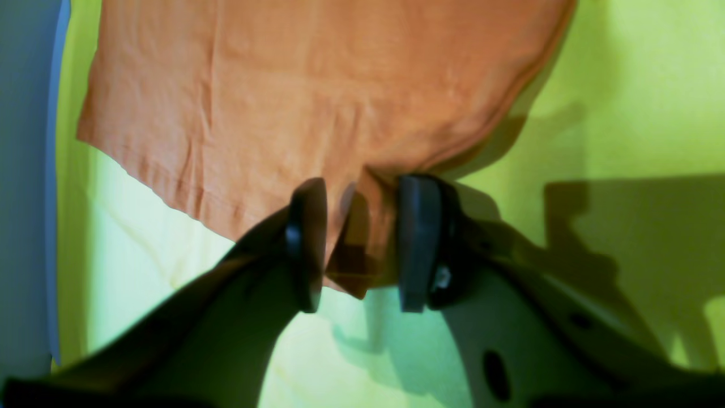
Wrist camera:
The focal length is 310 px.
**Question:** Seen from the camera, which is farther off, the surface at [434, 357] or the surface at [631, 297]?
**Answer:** It would be the surface at [434, 357].

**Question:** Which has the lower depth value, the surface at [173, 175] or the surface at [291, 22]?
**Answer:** the surface at [291, 22]

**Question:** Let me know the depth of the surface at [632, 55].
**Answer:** About 80 mm from the camera.

